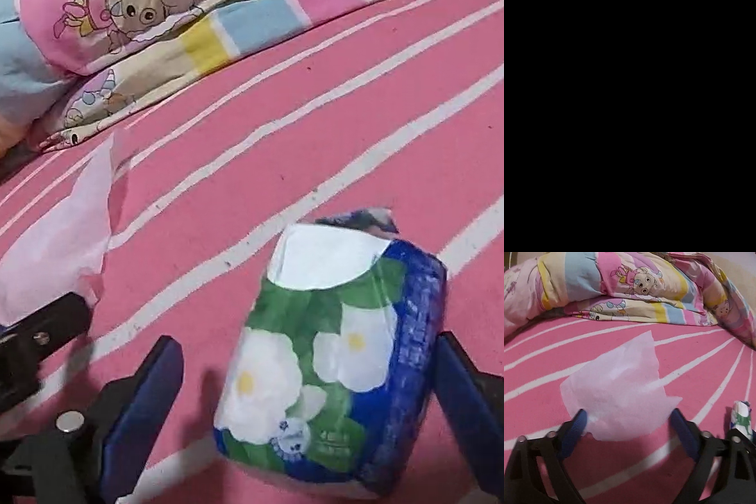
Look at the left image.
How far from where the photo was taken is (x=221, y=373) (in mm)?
134

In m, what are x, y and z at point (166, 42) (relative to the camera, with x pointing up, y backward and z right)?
(0.182, -0.309, -0.081)

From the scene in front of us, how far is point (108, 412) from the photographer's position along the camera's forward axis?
3.26 inches

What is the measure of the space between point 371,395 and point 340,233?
0.048 meters

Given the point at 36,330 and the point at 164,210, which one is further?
the point at 164,210

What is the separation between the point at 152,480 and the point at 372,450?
80 millimetres

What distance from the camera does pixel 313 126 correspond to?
0.201 meters

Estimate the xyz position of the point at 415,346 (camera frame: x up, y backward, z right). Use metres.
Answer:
(-0.024, -0.092, 0.040)

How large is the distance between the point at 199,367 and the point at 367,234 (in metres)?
0.076

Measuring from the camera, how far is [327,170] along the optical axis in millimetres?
176

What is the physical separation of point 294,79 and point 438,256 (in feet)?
0.559

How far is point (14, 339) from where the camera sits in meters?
0.111

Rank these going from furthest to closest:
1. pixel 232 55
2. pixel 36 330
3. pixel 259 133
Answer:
pixel 232 55
pixel 259 133
pixel 36 330

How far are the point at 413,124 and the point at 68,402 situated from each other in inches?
8.11

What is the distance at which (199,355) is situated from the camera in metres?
0.142

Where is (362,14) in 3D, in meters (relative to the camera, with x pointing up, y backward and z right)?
(0.203, -0.283, 0.088)

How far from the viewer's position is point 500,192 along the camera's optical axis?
12.9 cm

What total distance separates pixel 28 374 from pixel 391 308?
0.379 feet

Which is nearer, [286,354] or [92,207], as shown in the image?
[286,354]

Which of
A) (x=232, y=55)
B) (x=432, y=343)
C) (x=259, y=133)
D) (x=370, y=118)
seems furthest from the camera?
(x=232, y=55)

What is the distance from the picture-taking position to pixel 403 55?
21.8cm

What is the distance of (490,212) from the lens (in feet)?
0.414

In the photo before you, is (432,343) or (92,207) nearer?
(432,343)
